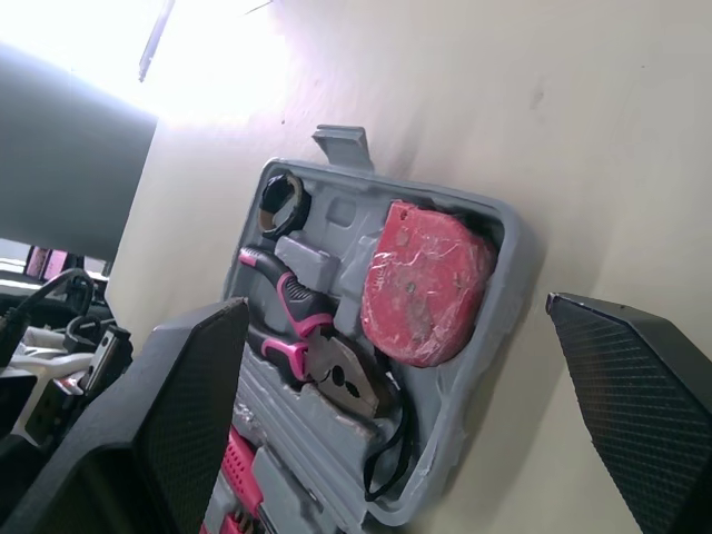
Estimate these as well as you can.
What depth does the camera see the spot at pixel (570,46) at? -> 6.2in
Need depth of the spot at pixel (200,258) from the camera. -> 16.0in
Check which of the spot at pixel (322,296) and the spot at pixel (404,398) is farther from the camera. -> the spot at pixel (322,296)
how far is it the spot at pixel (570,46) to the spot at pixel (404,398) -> 5.7in
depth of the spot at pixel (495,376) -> 6.0in
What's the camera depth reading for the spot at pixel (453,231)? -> 5.9in
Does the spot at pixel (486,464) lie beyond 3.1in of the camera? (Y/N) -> Y
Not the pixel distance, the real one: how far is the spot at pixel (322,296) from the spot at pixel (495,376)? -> 3.8in
